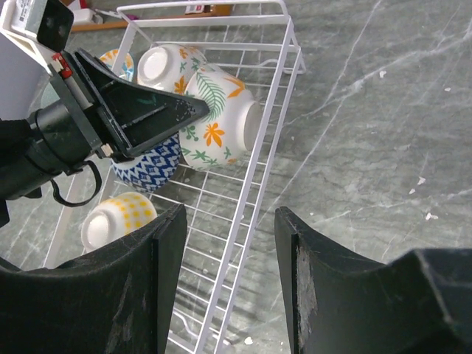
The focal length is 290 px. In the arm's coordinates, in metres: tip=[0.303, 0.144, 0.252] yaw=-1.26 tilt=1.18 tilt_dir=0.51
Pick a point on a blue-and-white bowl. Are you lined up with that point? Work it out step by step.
Blue-and-white bowl: pixel (150, 171)
Going straight down, the gripper lands at: (319, 232)
Gap right in the image ≈ -0.207 m
Gap up in the image ≈ 0.081 m
Image right, in the arm's axes = (cos(yaw), sin(yaw)) = (cos(-1.26), sin(-1.26)) = (0.306, -0.952)
Image up, in the arm's axes = (-sin(yaw), cos(yaw)) = (0.952, 0.306)
Move = gap right · image right + gap up · image up = -0.207 · (0.306, -0.952) + 0.081 · (0.952, 0.306) = (0.014, 0.222) m
Target = tip + move = (0.303, 0.144) + (0.014, 0.222) = (0.317, 0.366) m
Distance to move = √(0.014² + 0.222²) = 0.222 m
Lined up (within 0.02 m)? 0.222 ≥ 0.02, so no
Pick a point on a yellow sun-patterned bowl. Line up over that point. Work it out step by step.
Yellow sun-patterned bowl: pixel (125, 213)
Going straight down, the gripper lands at: (319, 232)
Gap right in the image ≈ -0.234 m
Gap up in the image ≈ 0.024 m
Image right, in the arm's axes = (cos(yaw), sin(yaw)) = (cos(-1.26), sin(-1.26)) = (0.306, -0.952)
Image up, in the arm's axes = (-sin(yaw), cos(yaw)) = (0.952, 0.306)
Move = gap right · image right + gap up · image up = -0.234 · (0.306, -0.952) + 0.024 · (0.952, 0.306) = (-0.049, 0.230) m
Target = tip + move = (0.303, 0.144) + (-0.049, 0.230) = (0.254, 0.374) m
Distance to move = √((-0.049)² + 0.230²) = 0.235 m
Lined up before moving (within 0.02 m)? 0.235 ≥ 0.02, so no
